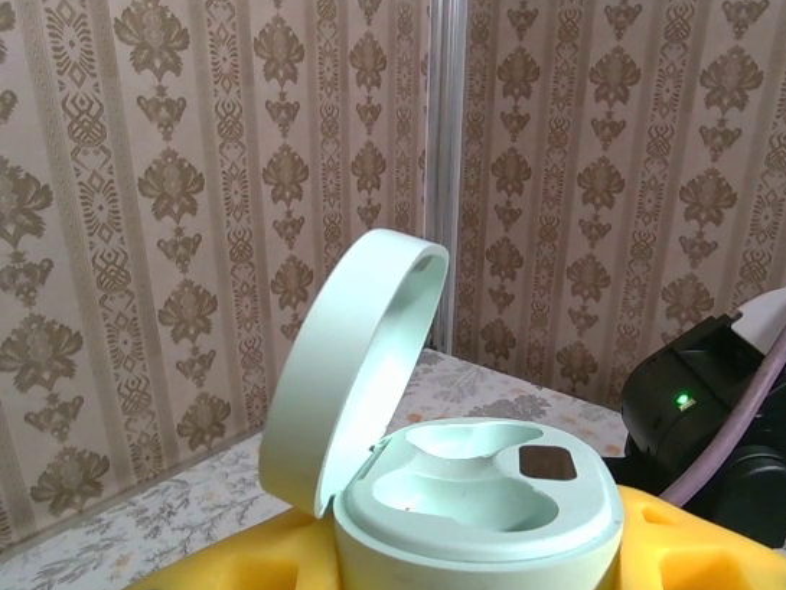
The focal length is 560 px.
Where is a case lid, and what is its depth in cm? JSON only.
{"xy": [354, 368], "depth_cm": 6.3}
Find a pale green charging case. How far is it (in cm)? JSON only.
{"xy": [476, 541], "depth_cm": 6.1}
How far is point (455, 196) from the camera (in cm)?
89.7
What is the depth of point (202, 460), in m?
0.638
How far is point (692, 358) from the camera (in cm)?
25.0
